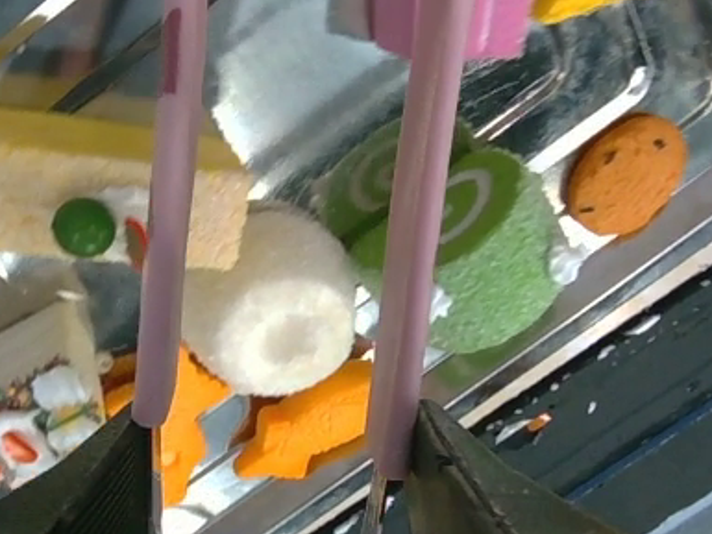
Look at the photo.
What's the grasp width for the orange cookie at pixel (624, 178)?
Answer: 4.3cm
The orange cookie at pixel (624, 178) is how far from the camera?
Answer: 26.3cm
